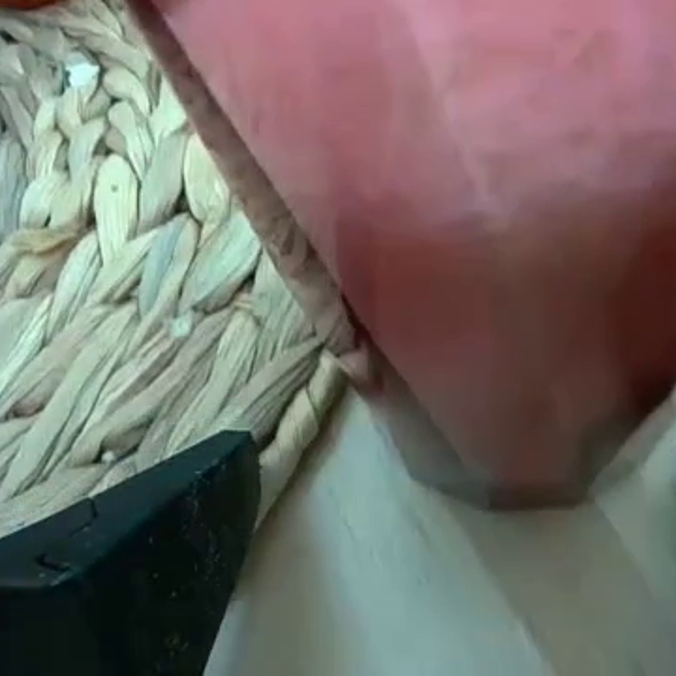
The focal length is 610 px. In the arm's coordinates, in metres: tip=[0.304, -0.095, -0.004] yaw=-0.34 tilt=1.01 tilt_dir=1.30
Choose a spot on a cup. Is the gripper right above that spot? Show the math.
Cup: pixel (524, 245)
Going straight down, the gripper lands at: (486, 453)
Offset right in the picture ~ 0.006 m
Offset up in the picture ~ -0.007 m (measured in the arm's xy plane; from this camera angle, the point appears above the landing spot)
Picture right, in the arm's axes = (cos(yaw), sin(yaw)) = (cos(-0.34), sin(-0.34)) = (0.943, -0.333)
Picture up, in the arm's axes = (-sin(yaw), cos(yaw)) = (0.333, 0.943)
Move = offset right * picture right + offset up * picture up = 0.006 * (0.943, -0.333) + (-0.007) * (0.333, 0.943) = (0.003, -0.009) m
Target = tip + move = (0.304, -0.095) + (0.003, -0.009) = (0.307, -0.104) m
Length of the move = sqrt(0.003**2 + (-0.009)**2) = 0.009 m
Lined up (within 0.02 m)? 0.009 < 0.02, so yes
